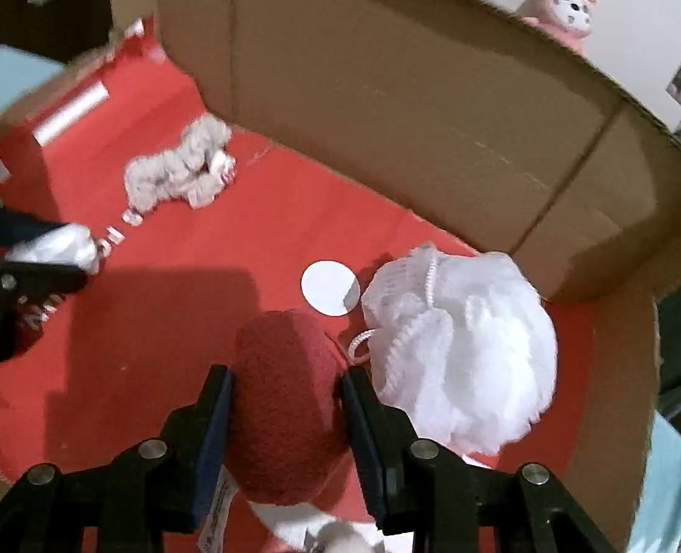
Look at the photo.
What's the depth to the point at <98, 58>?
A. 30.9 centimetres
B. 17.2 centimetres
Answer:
B
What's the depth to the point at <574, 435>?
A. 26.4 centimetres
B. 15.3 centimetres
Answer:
B
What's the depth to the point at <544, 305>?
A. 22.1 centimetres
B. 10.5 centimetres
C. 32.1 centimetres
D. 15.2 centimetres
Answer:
A
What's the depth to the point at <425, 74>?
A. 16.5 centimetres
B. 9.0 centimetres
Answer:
A
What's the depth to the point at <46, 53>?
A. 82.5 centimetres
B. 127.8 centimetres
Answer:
A
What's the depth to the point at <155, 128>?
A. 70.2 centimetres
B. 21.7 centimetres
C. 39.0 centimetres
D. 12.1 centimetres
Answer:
B
